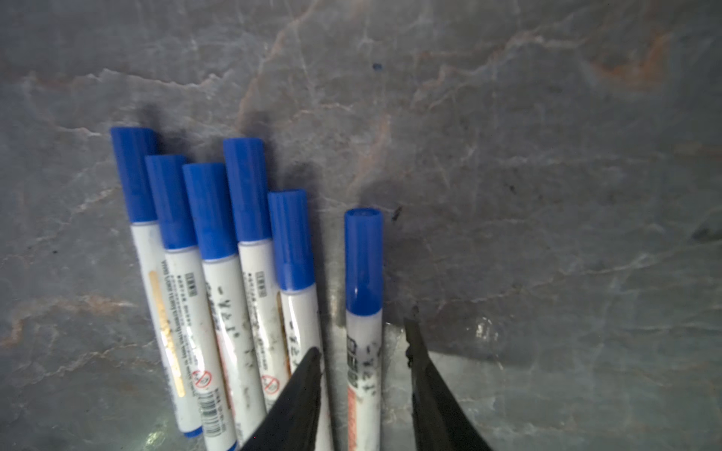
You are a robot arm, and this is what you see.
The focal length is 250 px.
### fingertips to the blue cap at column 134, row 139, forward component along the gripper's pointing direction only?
Roughly 0.036 m.

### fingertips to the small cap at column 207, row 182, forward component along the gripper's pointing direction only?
Roughly 0.026 m.

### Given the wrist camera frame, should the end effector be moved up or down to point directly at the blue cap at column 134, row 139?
Up.

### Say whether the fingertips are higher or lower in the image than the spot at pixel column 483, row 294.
Lower.

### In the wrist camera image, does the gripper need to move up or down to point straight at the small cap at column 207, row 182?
Up.

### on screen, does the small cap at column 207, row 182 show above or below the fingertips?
Above.

